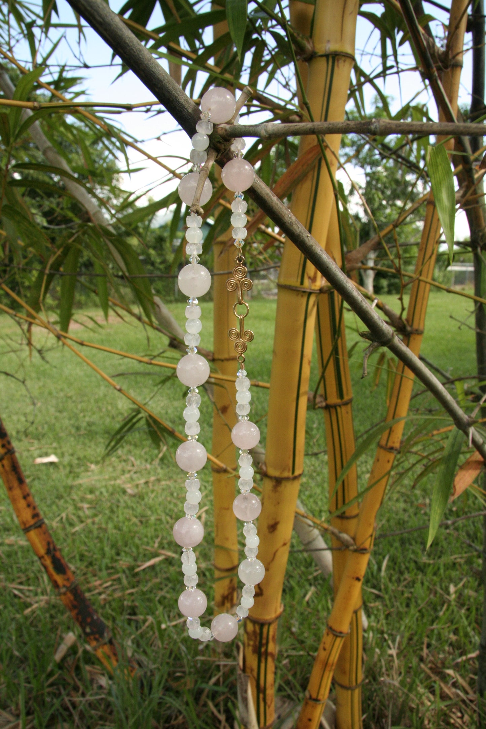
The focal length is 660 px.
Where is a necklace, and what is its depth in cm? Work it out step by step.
Location: (199, 372)
Endpoints: (216, 87), (216, 639)
Span in the image = 639 - 87 = 552 px
Real span: about 28.0 cm
Distance from the camera = focal length * real span / span in the image = 660 * 28.0 / 552 = 33.5 cm
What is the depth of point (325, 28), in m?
0.424
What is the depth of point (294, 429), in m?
0.483
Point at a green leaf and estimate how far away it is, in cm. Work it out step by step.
Location: (444, 482)
Endpoints: (427, 547), (457, 429)
Span in the image = sqrt((457 - 427)^2 + (547 - 429)^2) = 122 px
Real span: about 8.0 cm
Distance from the camera = focal length * real span / span in the image = 660 * 8.0 / 122 = 43.3 cm
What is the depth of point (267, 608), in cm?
51.4
